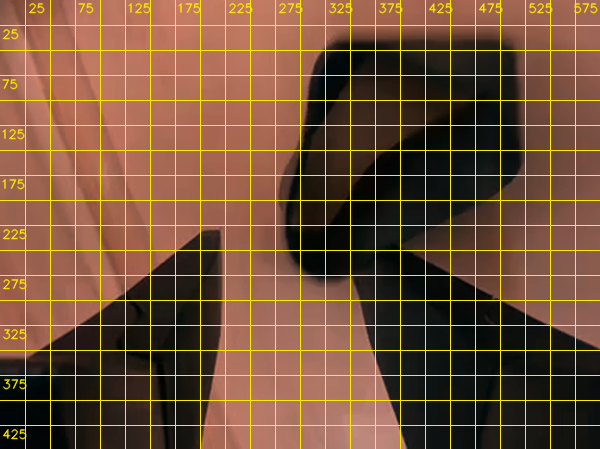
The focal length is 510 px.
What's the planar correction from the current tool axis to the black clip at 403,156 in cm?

2.1 cm to the right / 2.6 cm up

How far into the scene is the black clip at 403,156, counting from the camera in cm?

approximately 9.6 cm

